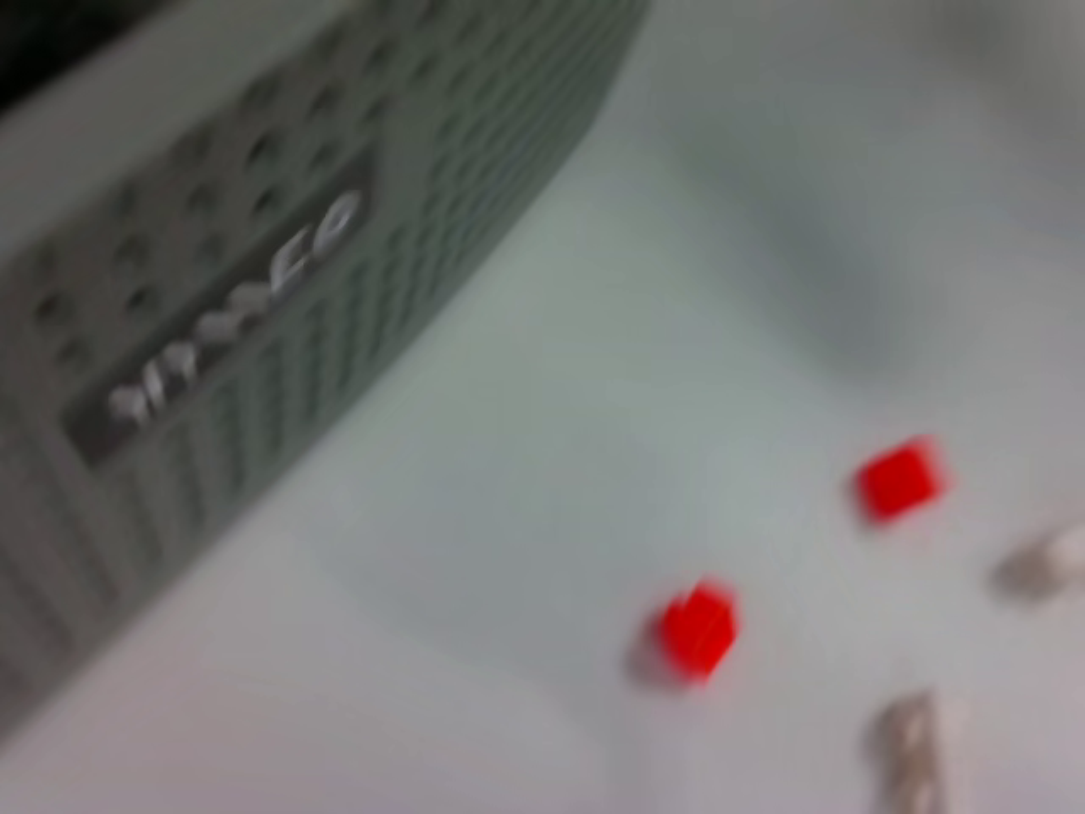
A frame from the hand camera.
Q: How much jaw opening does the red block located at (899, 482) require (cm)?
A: 2.1
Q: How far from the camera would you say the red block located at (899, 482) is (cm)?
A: 27.4
